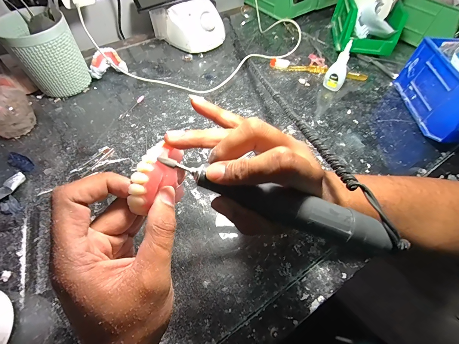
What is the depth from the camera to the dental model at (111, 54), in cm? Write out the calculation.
Edge pixels: (89, 71), (125, 62)
True size parallel to the image plane ≈ 7.0 cm
Size in pixels = √((125 - 89)² + (71 - 62)²) = 37 px
Focal length ≈ 230 px
Distance = focal length × true size / size in pixels = 230 × 7.0 / 37 = 43.5 cm
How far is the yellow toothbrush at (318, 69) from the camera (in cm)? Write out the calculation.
Edge pixels: (269, 62), (367, 77)
True size parallel to the image plane ≈ 19.6 cm
Size in pixels = √((367 - 269)² + (77 - 62)²) = 99 px
Distance = focal length × true size / size in pixels = 230 × 19.6 / 99 = 45.5 cm
